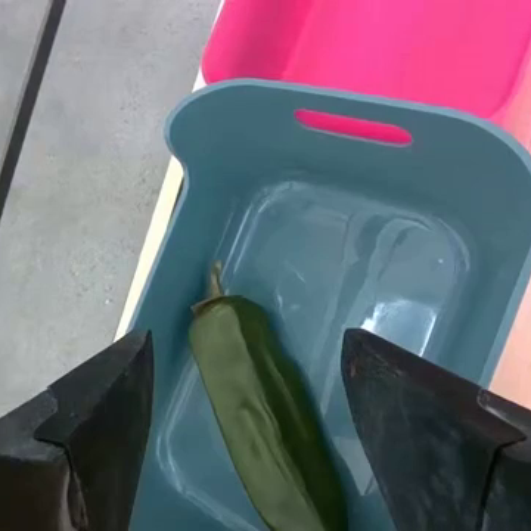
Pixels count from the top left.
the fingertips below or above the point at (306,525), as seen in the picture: Above
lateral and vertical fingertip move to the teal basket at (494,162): Right 0.082 meters, up 0.036 meters
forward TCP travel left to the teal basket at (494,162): 0.057 meters
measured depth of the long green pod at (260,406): 0.209 meters
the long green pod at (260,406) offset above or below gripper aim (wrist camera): Down 0.072 meters
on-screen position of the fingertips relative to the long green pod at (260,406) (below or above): Above
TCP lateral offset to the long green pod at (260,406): Right 0.014 meters
